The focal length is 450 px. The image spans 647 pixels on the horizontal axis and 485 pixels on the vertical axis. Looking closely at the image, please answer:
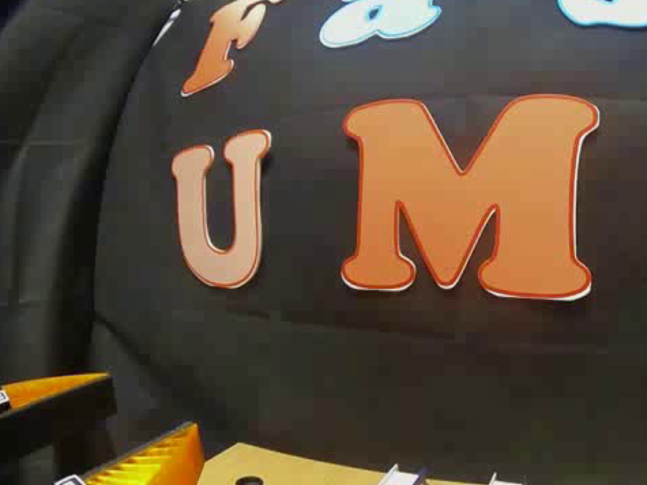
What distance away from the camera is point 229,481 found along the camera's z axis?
2.298 ft

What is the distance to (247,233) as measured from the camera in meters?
0.76

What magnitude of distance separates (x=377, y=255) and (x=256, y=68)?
465 millimetres

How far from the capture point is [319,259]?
0.68m

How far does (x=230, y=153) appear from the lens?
0.78 metres

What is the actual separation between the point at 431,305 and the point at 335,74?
1.408 ft

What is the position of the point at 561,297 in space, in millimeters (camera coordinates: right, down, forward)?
(291, 75, 474)

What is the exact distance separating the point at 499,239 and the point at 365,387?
1.131 ft

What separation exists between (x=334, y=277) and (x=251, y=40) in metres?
0.55

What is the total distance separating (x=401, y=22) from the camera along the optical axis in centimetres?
59.4

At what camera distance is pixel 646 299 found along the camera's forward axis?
1.371 ft

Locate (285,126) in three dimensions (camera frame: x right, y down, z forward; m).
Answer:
(-0.078, -0.212, 0.704)

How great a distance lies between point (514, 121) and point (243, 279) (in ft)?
1.73

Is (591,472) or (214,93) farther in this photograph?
(214,93)

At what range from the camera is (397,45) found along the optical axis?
595 millimetres

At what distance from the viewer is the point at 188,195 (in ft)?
2.80

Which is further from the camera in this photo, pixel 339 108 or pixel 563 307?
pixel 339 108

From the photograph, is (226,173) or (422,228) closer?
(422,228)

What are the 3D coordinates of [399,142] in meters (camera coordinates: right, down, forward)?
(0.094, -0.154, 0.583)

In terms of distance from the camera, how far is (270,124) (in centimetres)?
72.3

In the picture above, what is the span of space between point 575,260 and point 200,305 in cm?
68.9
